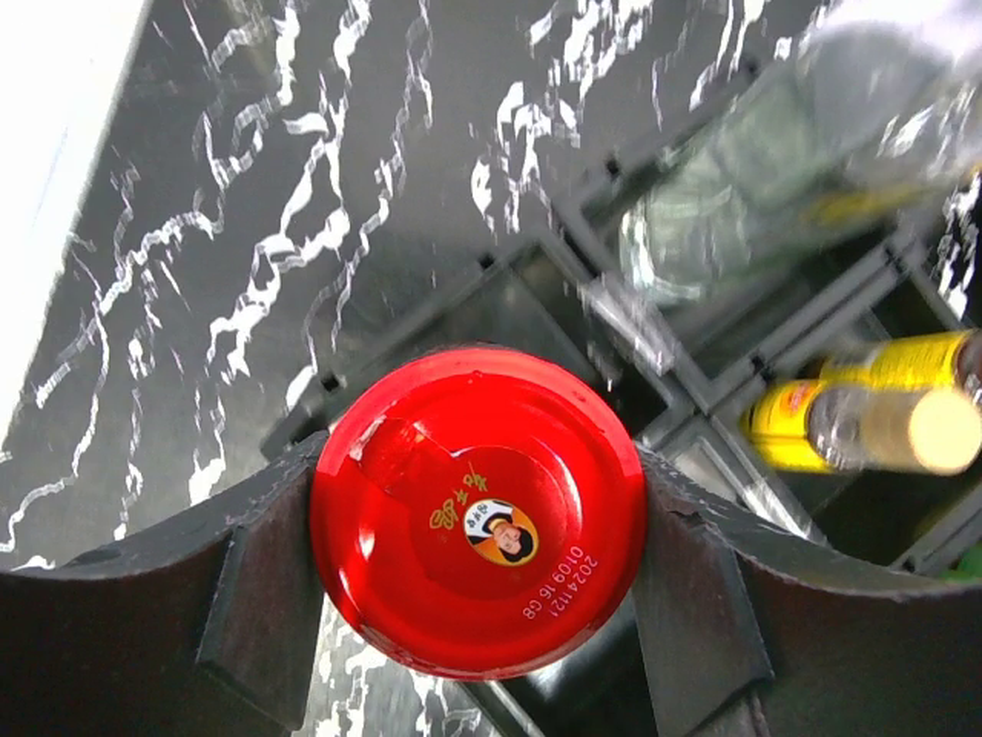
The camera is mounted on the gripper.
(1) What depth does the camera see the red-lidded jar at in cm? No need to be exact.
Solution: Around 11 cm
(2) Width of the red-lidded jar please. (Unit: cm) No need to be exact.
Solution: Around 6 cm
